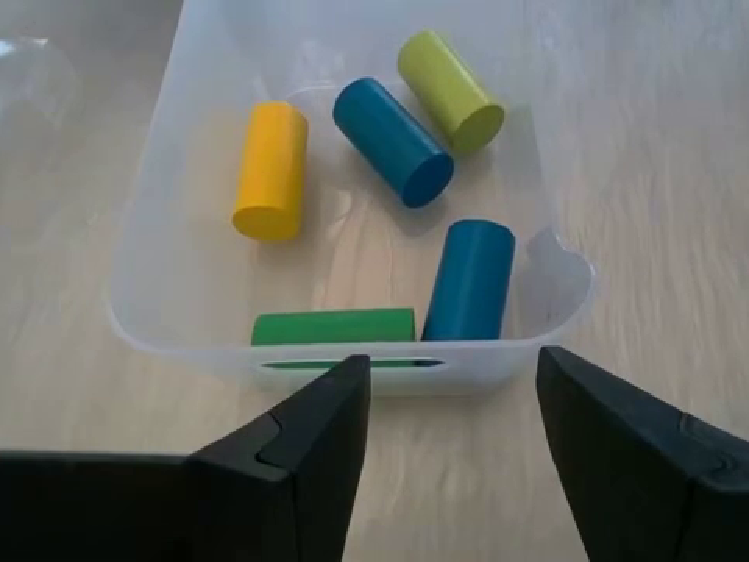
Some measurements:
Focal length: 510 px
What does the yellow-green cylinder near (464, 108) measure lengthwise (mm)? Number only.
65

In this picture, how far from the camera is the yellow-green cylinder near (464, 108) (mm)? Number only.
225

Edge to edge, how wide is the yellow-green cylinder near (464, 108) (mm)? Number only.
27

